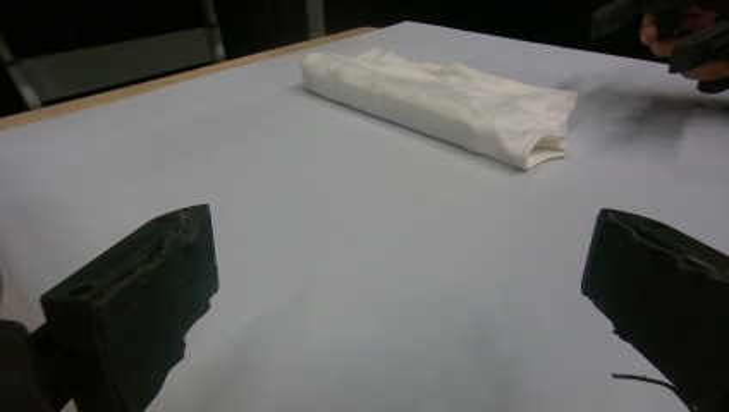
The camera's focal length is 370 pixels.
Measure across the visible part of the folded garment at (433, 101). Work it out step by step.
True size ≈ 26.0 cm
Edge pixels: (301, 69), (567, 135)
Size in pixels = √((567 - 301)² + (135 - 69)²) = 274 px
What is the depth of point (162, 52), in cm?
162.3
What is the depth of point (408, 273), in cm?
19.1
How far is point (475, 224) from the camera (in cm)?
22.3
